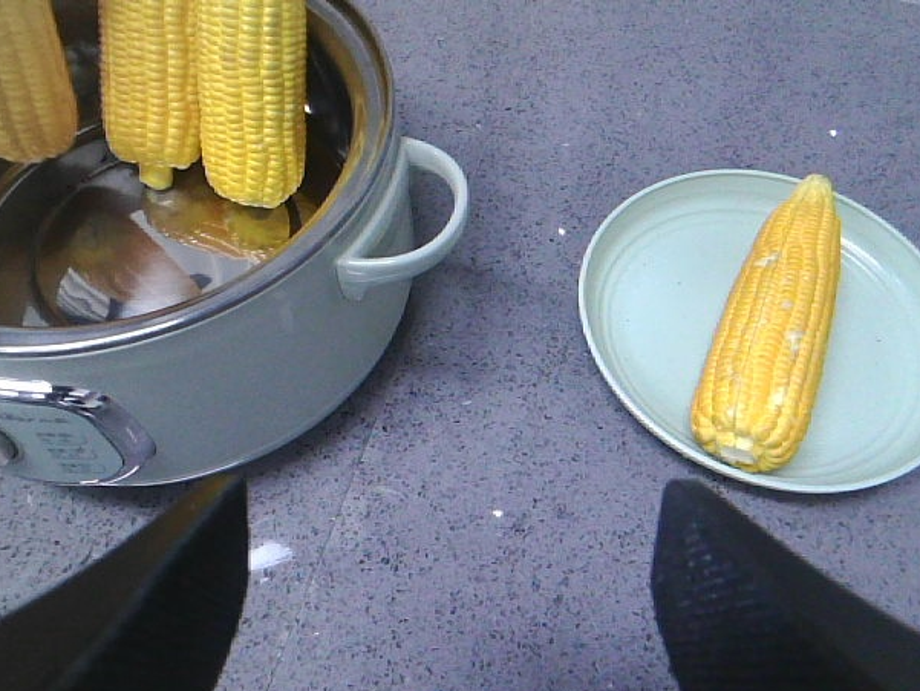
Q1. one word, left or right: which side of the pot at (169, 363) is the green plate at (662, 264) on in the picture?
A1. right

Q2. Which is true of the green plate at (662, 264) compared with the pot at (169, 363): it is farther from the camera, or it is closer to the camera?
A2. farther

